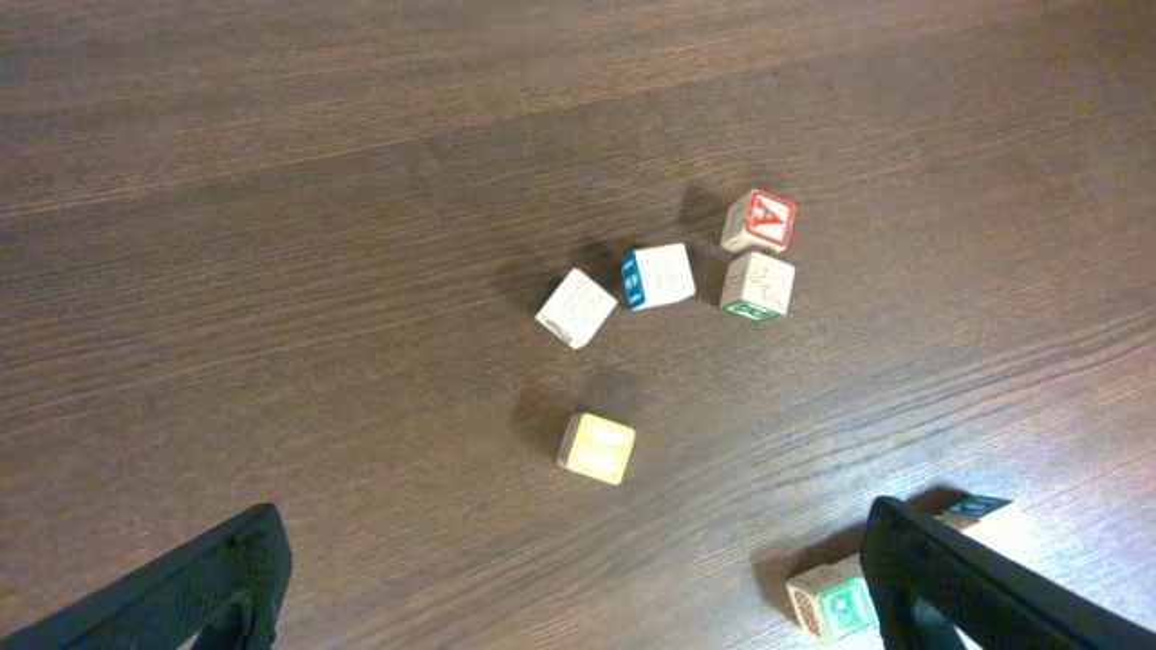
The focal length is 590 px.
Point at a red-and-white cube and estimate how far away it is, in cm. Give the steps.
Position in the image: (761, 215)
Opposite edges: (729, 216), (792, 231)
Size in pixels = sqrt((792 - 729)**2 + (231 - 216)**2) = 65 px
True size ~ 3.9 cm
Distance from the camera = focal length * true size / size in pixels = 590 * 3.9 / 65 = 35.4 cm
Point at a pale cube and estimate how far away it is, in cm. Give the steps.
Position in the image: (575, 309)
Opposite edges: (556, 336), (597, 283)
Size in pixels = sqrt((597 - 556)**2 + (336 - 283)**2) = 67 px
True size ~ 3.6 cm
Distance from the camera = focal length * true size / size in pixels = 590 * 3.6 / 67 = 31.7 cm
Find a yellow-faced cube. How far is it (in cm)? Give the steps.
Position in the image: (600, 441)
Opposite edges: (564, 437), (627, 457)
Size in pixels = sqrt((627 - 564)**2 + (457 - 437)**2) = 66 px
True size ~ 3.5 cm
Distance from the camera = focal length * true size / size in pixels = 590 * 3.5 / 66 = 31.3 cm
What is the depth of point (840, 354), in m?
0.383
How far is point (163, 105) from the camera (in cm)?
31.5
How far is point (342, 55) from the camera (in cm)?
34.1
